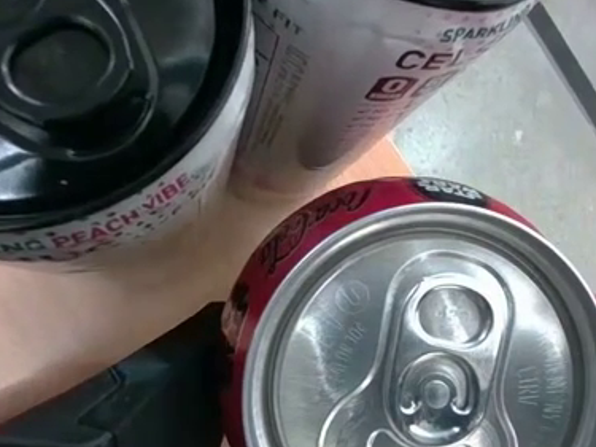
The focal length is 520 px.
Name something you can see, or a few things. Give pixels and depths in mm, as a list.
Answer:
- red can (429, 376): 71 mm

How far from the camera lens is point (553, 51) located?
1.46 meters

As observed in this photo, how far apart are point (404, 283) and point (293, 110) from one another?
1.98 inches

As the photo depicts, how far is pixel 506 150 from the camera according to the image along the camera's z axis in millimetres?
1385

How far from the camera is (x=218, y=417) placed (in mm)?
90

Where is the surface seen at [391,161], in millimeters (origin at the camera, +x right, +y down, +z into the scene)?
(44, -28, 236)

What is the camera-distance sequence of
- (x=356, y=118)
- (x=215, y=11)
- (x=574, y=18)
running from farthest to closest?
(x=574, y=18) > (x=356, y=118) > (x=215, y=11)

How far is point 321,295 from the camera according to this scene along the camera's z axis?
73 millimetres

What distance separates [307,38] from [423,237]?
0.04 metres

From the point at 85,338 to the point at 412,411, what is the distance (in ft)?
0.53

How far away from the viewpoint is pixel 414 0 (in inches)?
2.72

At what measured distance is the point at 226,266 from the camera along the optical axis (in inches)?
8.35

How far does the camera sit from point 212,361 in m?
0.09

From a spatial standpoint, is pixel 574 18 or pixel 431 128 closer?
pixel 431 128

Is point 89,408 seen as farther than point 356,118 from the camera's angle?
No

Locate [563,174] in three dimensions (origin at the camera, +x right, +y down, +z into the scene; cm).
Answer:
(75.8, -14.2, 140.1)

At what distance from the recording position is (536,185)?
1.38 metres

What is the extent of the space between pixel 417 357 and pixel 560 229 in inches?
58.51
